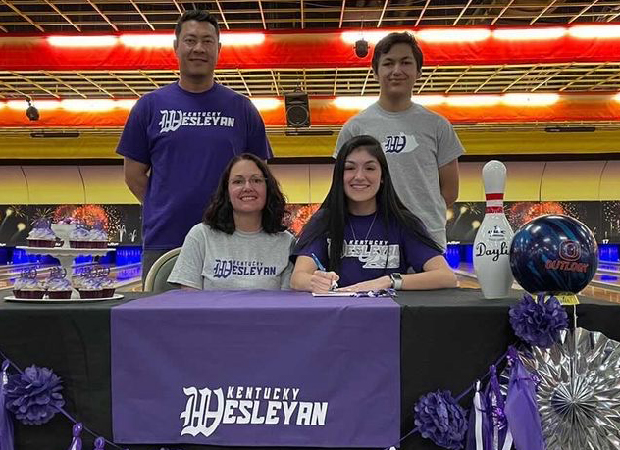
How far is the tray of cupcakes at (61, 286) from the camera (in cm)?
147.8
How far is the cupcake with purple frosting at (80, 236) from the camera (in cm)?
164.1
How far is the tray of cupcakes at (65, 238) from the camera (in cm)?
162.4
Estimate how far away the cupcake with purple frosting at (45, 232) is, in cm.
160.5
